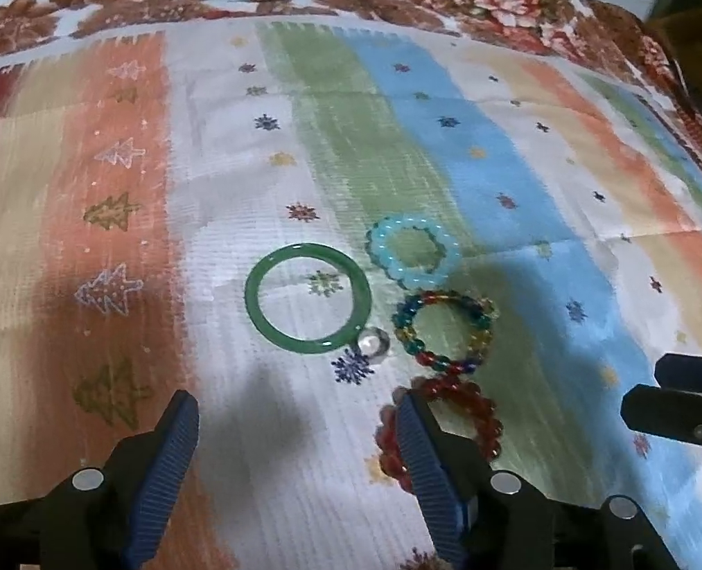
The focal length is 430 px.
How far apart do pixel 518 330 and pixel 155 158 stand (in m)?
0.299

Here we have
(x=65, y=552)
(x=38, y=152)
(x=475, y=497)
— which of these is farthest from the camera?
(x=38, y=152)

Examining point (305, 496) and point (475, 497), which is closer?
point (475, 497)

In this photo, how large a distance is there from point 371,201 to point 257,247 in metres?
0.100

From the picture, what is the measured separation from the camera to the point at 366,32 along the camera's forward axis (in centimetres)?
52.6

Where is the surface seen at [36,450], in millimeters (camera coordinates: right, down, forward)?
(-157, 85, 161)

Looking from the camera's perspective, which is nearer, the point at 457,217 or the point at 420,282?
the point at 420,282

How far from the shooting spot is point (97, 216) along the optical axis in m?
0.254

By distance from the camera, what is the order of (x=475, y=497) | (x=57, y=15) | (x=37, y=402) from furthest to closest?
(x=57, y=15)
(x=37, y=402)
(x=475, y=497)

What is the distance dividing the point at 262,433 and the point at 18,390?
0.140 meters

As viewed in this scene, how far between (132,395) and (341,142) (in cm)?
26.5

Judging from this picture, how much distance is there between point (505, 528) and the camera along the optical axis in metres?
0.066

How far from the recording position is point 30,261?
222 millimetres

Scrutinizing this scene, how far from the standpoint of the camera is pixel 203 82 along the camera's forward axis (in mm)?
375

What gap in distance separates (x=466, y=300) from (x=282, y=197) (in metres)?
0.149

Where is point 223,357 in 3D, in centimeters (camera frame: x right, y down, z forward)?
(-6.9, 3.9, 22.1)

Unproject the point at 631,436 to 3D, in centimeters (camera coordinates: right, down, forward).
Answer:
(20.8, 10.6, 24.7)

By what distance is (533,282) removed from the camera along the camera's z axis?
30.9cm

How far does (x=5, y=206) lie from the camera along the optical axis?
0.790ft

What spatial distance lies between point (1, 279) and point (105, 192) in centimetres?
10.0

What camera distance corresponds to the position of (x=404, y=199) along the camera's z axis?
0.330 m

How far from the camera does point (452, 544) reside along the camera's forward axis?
0.071m

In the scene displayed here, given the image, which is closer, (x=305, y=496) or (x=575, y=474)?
(x=305, y=496)
